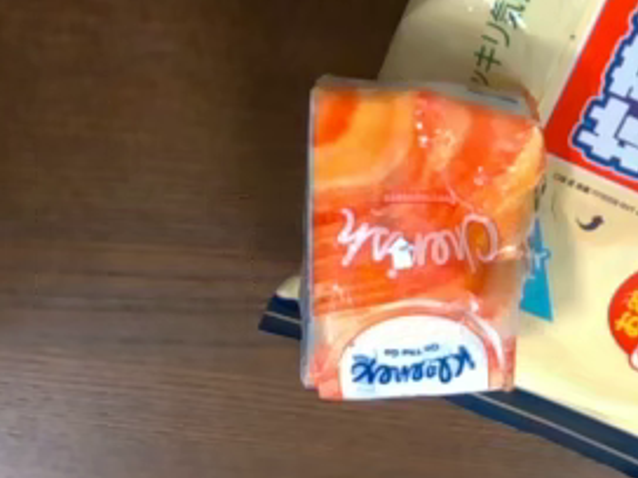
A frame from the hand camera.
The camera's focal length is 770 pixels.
The span of the orange sachet seen at (425, 155) along its longest direction is 7 cm.
The breadth of the orange sachet seen at (425, 155) is about 5 cm.
The orange sachet seen at (425, 155) appears at a camera distance of 17 cm.
